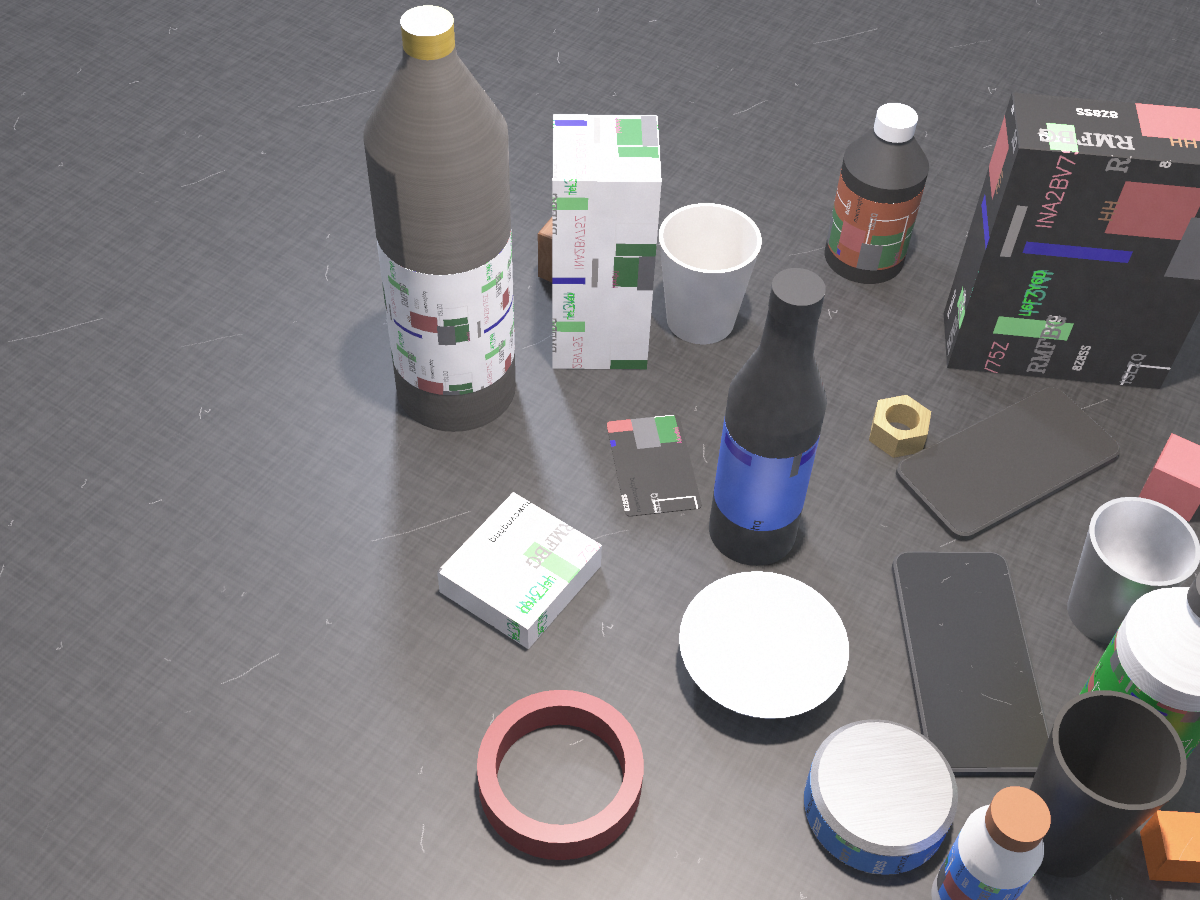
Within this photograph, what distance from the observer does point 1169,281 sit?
96.2 centimetres

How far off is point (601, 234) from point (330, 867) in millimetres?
438

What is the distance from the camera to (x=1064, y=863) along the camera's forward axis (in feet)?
2.573

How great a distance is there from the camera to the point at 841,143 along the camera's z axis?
4.002 ft

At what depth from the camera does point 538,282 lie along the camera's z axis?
1.100 m

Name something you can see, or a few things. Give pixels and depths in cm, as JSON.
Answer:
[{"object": "bottle", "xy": [443, 231], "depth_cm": 85.2}, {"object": "cup", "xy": [706, 246], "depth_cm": 105.9}]

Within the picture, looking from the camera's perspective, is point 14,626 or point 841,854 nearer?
point 841,854

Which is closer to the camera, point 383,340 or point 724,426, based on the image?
point 724,426

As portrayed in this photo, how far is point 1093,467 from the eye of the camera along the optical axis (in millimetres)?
987

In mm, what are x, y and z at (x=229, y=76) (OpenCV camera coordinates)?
(-335, -338, 1257)

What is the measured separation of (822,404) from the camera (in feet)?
2.738

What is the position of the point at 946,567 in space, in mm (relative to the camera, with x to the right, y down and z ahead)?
(231, 78, 927)

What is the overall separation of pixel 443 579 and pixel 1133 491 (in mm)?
489

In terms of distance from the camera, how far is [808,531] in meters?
0.953

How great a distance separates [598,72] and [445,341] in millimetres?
454

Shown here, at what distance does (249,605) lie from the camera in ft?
2.965

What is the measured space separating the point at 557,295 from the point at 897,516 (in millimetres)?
283
